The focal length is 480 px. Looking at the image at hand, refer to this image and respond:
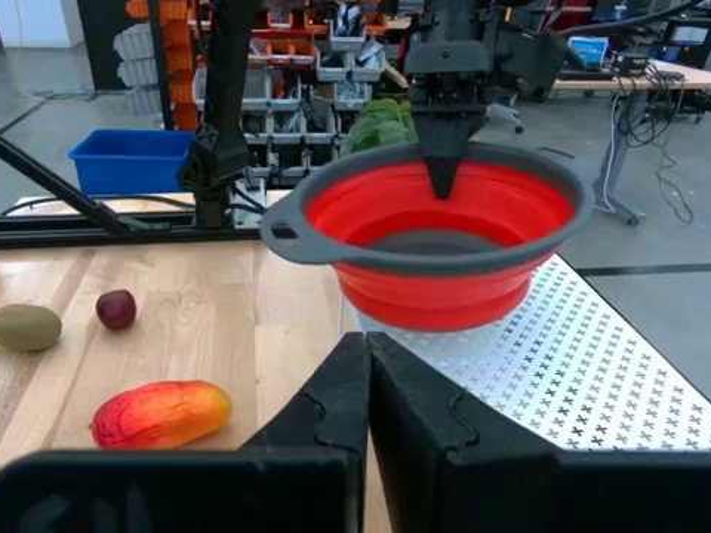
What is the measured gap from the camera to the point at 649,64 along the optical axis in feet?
8.99

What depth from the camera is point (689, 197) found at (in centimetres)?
332.5

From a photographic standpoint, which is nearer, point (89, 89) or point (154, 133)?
point (154, 133)

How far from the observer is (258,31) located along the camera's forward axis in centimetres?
215.3

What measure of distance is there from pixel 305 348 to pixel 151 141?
2.29 meters

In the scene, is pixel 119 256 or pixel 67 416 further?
pixel 119 256

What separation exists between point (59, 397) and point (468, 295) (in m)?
0.41

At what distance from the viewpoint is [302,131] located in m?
2.30

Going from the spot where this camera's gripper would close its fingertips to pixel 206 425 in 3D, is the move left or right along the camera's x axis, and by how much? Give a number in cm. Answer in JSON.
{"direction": "left", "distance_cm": 13.4}

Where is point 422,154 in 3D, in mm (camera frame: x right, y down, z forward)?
(56, -95, 411)

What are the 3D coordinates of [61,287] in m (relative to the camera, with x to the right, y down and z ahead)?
(-0.395, 0.029, 0.606)

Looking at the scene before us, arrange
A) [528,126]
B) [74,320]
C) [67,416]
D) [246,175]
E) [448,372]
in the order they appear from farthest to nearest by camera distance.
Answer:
[528,126] > [246,175] > [74,320] > [67,416] > [448,372]

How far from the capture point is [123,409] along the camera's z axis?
39.1 cm

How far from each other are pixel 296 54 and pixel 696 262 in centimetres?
228.3

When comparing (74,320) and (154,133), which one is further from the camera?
(154,133)

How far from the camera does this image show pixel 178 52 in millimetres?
2469

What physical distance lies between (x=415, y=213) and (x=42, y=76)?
18.193ft

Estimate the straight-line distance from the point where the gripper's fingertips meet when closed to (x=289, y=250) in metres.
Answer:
0.21

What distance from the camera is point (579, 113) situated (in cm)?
485.6

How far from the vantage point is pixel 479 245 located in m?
0.41

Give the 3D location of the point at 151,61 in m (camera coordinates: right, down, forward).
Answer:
(-1.116, -1.124, 2.515)

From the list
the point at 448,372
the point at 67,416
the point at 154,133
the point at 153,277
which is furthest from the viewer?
the point at 154,133

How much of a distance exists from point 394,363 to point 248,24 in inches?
22.91

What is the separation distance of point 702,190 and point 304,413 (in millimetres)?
4153

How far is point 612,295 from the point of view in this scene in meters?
2.28

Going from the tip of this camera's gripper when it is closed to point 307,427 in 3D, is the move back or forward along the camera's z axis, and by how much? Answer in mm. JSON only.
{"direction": "back", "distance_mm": 48}

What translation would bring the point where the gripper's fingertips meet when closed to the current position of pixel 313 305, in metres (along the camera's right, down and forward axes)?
(-0.057, 0.032, 0.506)
